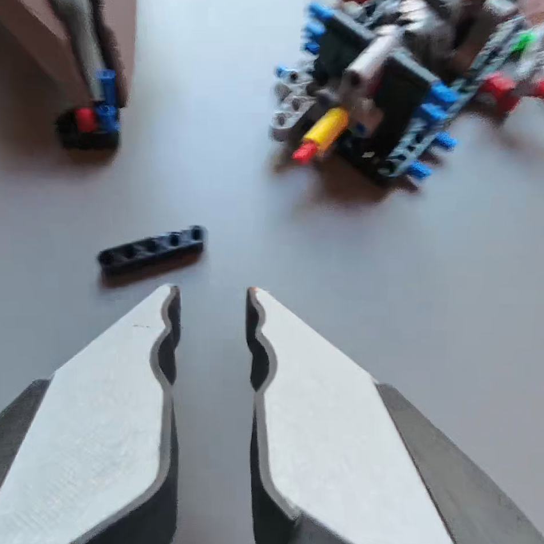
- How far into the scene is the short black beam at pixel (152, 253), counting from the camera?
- 15.8 centimeters
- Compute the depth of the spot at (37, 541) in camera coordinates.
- 5.6 centimeters
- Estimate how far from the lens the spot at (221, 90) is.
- 19.6 centimeters
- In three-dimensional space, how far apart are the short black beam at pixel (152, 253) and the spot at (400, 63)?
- 9.7 centimeters
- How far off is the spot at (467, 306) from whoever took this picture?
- 17.4 centimeters
